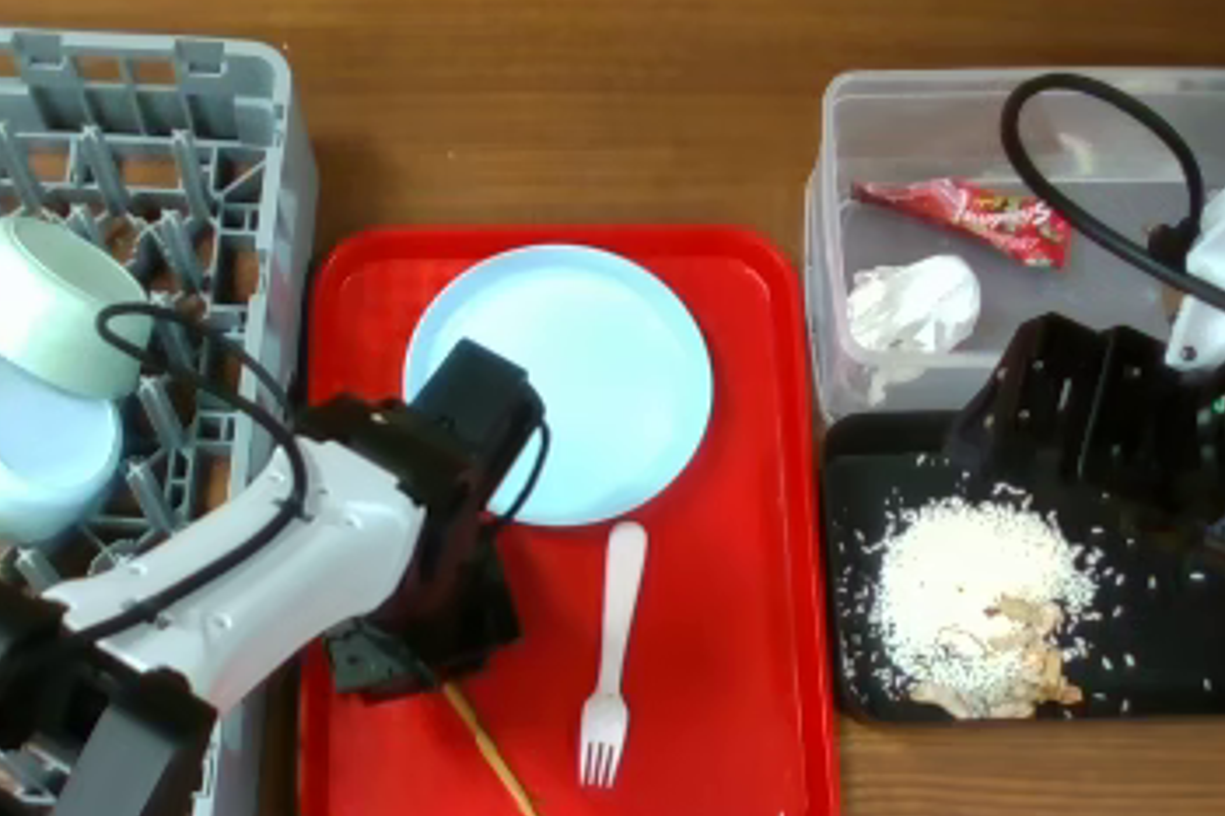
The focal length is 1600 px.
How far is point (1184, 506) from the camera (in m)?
0.619
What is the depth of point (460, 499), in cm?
65.7
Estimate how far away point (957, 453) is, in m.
0.688
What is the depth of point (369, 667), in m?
0.812
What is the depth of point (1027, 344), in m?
0.634
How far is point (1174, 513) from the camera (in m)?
0.625
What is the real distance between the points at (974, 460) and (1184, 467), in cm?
8.3
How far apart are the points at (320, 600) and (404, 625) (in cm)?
18.9
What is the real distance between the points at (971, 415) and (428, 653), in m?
0.280
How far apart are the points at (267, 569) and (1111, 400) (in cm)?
33.1
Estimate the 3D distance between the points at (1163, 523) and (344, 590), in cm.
32.7
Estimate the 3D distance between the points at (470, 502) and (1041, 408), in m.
0.230
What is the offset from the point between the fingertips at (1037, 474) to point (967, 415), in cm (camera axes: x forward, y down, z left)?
-3.3, -2.3, 4.2
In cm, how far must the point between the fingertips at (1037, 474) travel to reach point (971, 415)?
5.8
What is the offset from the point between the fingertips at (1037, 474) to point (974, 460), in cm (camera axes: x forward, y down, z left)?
-6.6, -0.1, 4.9
